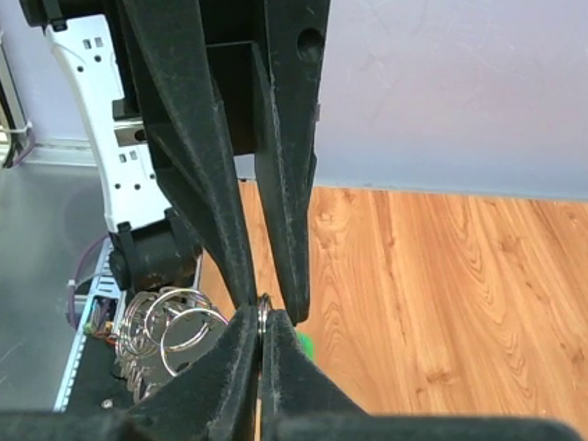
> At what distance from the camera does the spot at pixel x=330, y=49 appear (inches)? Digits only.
30
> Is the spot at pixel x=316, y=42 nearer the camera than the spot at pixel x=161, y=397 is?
No.
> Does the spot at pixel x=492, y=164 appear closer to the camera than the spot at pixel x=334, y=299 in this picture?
No.
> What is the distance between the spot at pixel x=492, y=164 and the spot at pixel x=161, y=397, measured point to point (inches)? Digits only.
35
